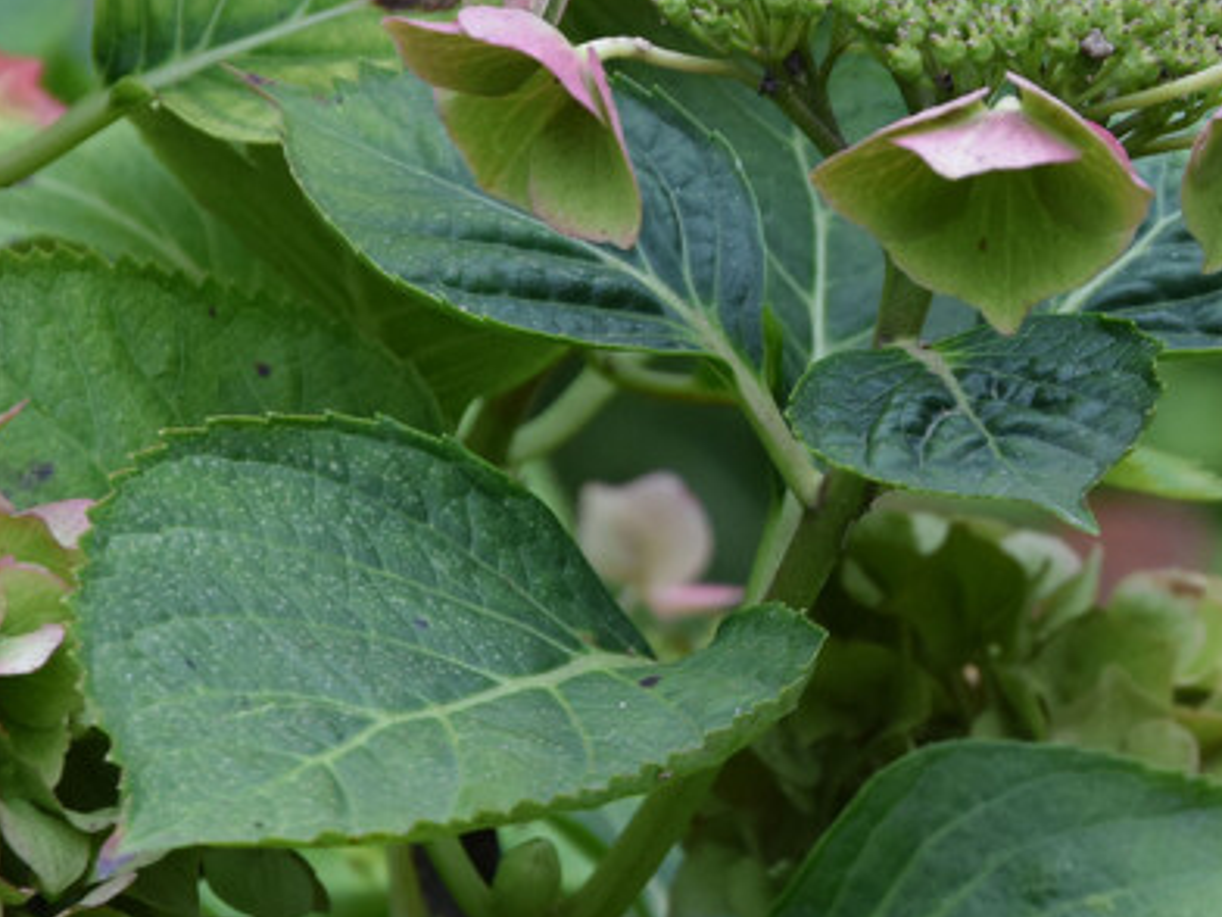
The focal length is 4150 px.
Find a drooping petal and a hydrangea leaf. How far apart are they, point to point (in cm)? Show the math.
Drooping petal: at (992, 198), depth ≈ 52.5 cm
Hydrangea leaf: at (381, 644), depth ≈ 52.7 cm
Gap across the image ≈ 9.6 cm
Depth gap = 52.7 − 52.5 = 0.2 cm
Total distance = √(gap across the image² + depth gap²) = √(9.6² + 0.2²) = 9.6 cm
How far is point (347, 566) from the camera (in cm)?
53.6
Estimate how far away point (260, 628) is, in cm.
51.7
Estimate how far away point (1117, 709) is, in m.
0.616
